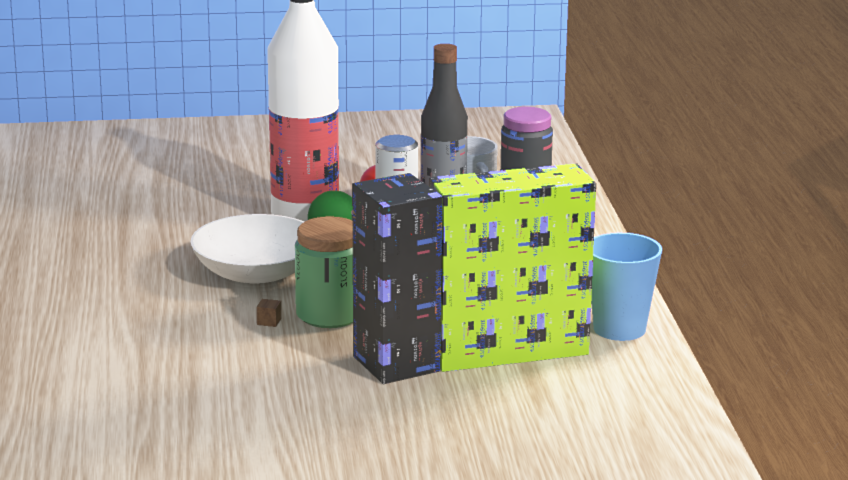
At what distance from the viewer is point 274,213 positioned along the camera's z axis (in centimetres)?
261.6

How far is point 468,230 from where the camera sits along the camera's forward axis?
218.5 cm

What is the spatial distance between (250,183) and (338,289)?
47.4 cm

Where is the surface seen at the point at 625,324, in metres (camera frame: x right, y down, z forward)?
(0.229, 0.096, 2.310)

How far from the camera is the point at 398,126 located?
9.727 feet

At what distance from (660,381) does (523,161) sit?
450mm

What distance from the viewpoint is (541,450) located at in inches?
82.12

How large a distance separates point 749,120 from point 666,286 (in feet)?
3.24

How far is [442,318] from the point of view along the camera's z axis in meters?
2.22

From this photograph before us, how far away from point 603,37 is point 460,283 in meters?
3.25

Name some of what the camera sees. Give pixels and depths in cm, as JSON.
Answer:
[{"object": "jar", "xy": [324, 272], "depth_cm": 231.1}]

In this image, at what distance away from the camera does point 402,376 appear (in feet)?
7.30

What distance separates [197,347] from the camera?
7.535ft

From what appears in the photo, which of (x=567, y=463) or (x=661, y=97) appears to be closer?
(x=567, y=463)

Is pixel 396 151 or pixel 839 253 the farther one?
pixel 839 253

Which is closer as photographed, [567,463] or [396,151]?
[567,463]

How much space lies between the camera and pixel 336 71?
2551 mm

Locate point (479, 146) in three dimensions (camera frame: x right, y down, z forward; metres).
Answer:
(0.074, -0.125, 2.714)
